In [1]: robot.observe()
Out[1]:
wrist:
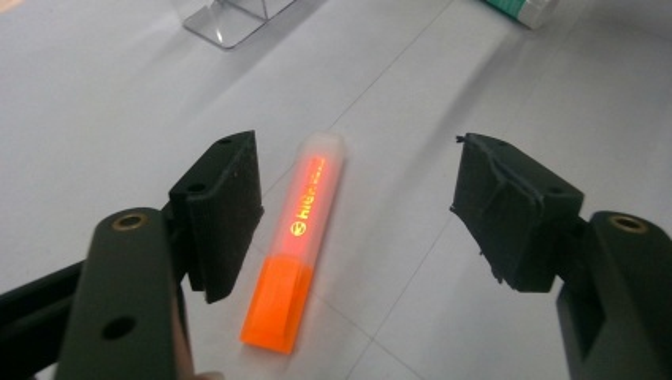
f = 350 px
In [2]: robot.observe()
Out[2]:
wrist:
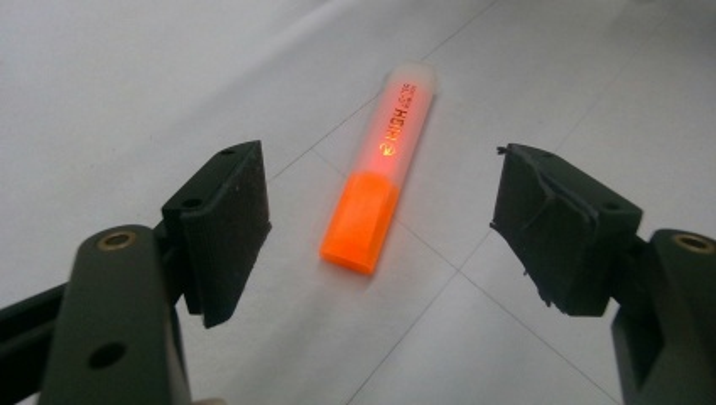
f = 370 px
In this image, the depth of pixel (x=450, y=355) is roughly 14 centimeters.
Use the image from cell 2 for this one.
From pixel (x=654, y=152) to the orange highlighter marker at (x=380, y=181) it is 15 centimeters.
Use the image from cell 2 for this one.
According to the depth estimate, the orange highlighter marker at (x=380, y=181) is 16 centimeters from the camera.
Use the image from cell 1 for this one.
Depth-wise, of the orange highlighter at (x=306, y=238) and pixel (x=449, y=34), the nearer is the orange highlighter at (x=306, y=238).
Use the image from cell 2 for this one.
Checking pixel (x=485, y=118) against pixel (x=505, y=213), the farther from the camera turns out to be pixel (x=485, y=118).
